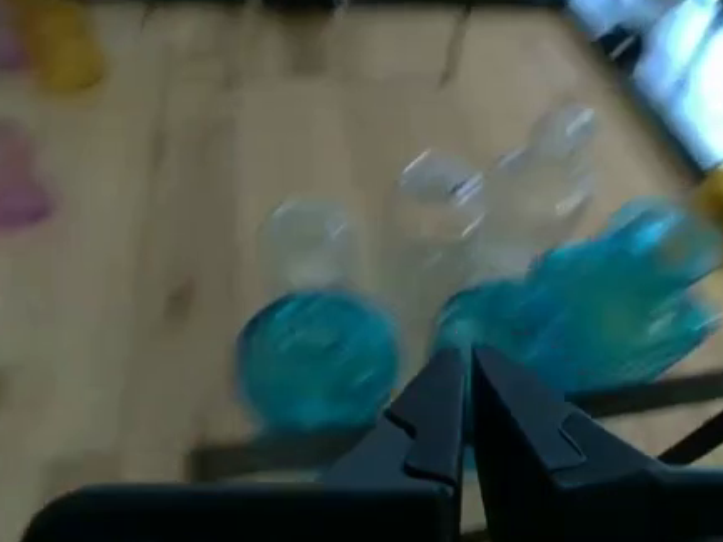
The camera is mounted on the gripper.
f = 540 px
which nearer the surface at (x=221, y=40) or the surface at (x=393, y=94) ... The surface at (x=393, y=94)
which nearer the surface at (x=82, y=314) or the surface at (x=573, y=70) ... The surface at (x=82, y=314)
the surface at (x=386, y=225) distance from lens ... 393 millimetres
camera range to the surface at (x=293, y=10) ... 680 millimetres
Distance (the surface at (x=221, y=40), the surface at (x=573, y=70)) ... 414 millimetres
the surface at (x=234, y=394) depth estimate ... 352 millimetres
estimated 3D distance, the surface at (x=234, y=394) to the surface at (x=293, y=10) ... 516 millimetres
